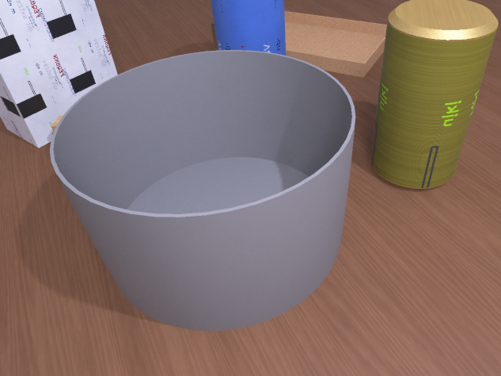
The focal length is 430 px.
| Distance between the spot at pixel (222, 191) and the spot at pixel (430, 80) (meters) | 0.168 |
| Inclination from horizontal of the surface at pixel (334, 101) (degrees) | 90 |
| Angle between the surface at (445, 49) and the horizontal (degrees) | 90 |
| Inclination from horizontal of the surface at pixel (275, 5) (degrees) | 90 |
